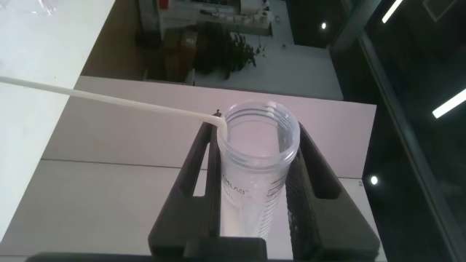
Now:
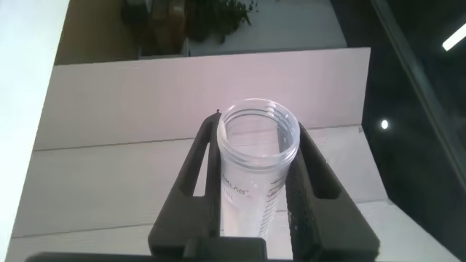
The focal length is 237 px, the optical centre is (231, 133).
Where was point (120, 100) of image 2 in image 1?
[124, 118]
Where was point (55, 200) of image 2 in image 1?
[29, 216]
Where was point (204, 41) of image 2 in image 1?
[210, 74]
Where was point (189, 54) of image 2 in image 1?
[194, 84]
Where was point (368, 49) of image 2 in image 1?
[374, 106]
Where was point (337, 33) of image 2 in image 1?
[335, 87]
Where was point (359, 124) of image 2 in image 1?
[359, 178]
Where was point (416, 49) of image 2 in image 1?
[408, 112]
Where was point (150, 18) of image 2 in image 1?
[162, 45]
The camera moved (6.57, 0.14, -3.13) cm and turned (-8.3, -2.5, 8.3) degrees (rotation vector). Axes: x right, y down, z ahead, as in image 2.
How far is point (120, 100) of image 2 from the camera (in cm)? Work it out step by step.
Same point in image 1: (124, 118)
Lens distortion: small
With the camera's turn undone = (124, 118) rotated by (8.3, 2.5, -8.3) degrees = (131, 99)
Disparity in x = 131 − 120 = 11 px
Pixels from centre = 131 − 231 = -100 px
Depth = (focal length × move right − pixels from centre × move ahead) ÷ disparity = (237 × 6.57 − (-100) × (-3.13)) ÷ 11 = (1557.09 − 313) ÷ 11 = 1244.09 ÷ 11 = 113.1 cm
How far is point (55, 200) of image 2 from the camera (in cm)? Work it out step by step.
Same point in image 1: (29, 216)
Lens distortion: small
With the camera's turn undone = (29, 216) rotated by (8.3, 2.5, -8.3) degrees = (65, 202)
Disparity in x = 65 − 55 = 10 px
Pixels from centre = 65 − 231 = -166 px
Depth = (focal length × move right − pixels from centre × move ahead) ÷ disparity = (237 × 6.57 − (-166) × (-3.13)) ÷ 10 = (1557.09 − 519.58) ÷ 10 = 1037.51 ÷ 10 = 103.8 cm
